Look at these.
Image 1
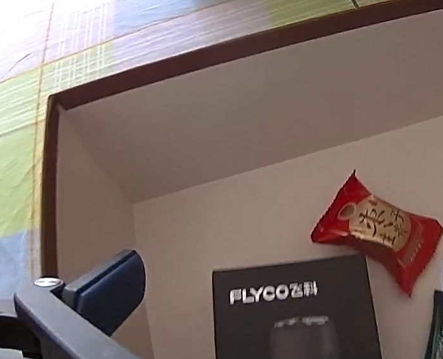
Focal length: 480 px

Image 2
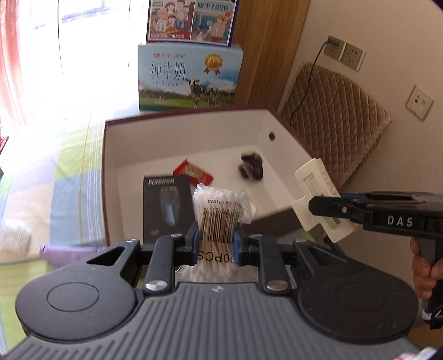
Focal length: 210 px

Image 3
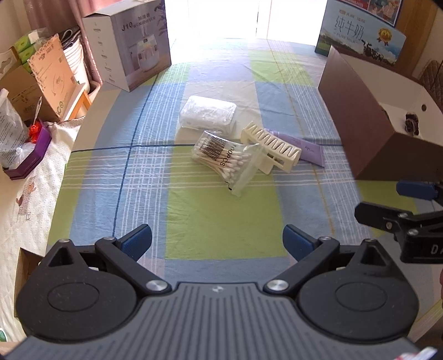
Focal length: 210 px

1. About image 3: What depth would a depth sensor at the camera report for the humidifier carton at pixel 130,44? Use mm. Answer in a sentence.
The camera is 313 mm from the humidifier carton at pixel 130,44.
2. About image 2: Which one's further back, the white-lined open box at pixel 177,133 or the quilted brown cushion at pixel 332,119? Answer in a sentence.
The quilted brown cushion is further.
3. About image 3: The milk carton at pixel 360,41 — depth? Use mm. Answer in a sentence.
It's about 413 mm away.
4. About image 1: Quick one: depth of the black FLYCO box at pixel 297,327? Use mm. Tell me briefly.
Maybe 220 mm.
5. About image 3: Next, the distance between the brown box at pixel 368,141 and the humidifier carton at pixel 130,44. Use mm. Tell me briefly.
~448 mm
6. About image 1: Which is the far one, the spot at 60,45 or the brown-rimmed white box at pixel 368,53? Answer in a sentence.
It would be the spot at 60,45.
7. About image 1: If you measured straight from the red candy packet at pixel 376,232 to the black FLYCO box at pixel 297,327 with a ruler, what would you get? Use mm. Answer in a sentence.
It's about 72 mm.
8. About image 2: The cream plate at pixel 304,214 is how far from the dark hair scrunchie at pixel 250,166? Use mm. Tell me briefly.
Around 225 mm.
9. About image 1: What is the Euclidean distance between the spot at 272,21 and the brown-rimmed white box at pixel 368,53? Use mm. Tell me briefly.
About 176 mm apart.
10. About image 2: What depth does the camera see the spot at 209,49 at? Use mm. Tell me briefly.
447 mm, roughly.
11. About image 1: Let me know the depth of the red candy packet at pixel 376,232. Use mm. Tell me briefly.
About 252 mm.
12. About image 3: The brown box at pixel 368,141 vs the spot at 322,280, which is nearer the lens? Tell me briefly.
the spot at 322,280
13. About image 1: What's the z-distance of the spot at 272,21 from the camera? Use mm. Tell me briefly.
Roughly 400 mm.
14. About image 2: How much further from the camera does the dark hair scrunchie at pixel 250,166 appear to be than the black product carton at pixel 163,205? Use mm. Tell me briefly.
106 mm behind.
